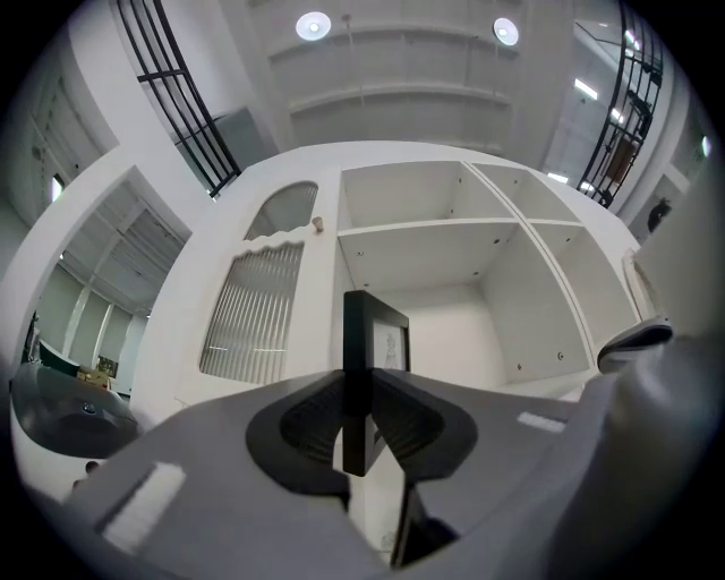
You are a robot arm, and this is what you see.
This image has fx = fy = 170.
[request] how much farther is the spot at pixel (x=335, y=137) compared to the spot at pixel (x=351, y=316)
Roughly is fine.
[reply] My estimate is 252 cm.
[request] I need to know which of the spot at pixel (x=304, y=250) and the spot at pixel (x=301, y=204) is farther from the camera.
[reply] The spot at pixel (x=301, y=204), I'd say.
[request] what depth is the spot at pixel (x=333, y=173) at
Roughly is fine.
[reply] It's about 44 cm away.
